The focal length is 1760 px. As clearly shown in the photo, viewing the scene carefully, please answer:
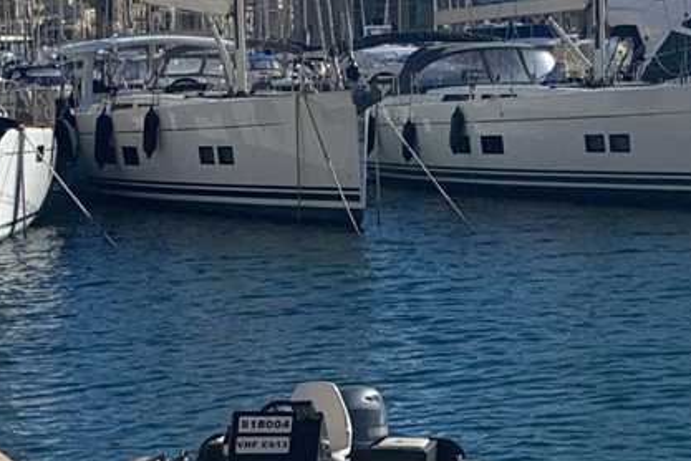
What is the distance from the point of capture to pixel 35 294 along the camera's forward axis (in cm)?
2094

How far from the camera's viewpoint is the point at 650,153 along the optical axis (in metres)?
28.0

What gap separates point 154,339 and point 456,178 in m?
14.8

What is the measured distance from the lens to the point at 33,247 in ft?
83.1

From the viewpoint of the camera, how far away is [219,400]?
569 inches

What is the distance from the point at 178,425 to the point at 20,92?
16645 mm

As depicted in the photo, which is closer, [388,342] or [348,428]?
[348,428]

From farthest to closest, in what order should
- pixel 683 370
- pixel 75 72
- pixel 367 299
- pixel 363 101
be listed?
pixel 75 72 → pixel 363 101 → pixel 367 299 → pixel 683 370

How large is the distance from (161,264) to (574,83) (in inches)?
435

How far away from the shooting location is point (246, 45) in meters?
28.9

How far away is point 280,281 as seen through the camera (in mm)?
21702

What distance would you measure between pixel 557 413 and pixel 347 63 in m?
17.1

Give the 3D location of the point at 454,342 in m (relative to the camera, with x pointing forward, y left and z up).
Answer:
(17.13, -1.06, -1.09)

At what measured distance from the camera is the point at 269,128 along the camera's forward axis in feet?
87.9

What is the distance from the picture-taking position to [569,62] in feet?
134

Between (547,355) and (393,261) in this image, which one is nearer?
(547,355)

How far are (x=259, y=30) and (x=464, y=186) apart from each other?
1493 centimetres

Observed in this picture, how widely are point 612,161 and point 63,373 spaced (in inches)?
577

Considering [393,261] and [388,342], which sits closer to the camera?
[388,342]

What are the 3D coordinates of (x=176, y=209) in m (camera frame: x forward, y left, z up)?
(29.47, 2.84, 0.35)

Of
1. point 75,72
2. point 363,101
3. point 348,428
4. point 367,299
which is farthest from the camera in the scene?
point 75,72

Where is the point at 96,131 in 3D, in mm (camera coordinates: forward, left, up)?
(30466, 4325, 1716)

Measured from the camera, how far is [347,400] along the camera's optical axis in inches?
423
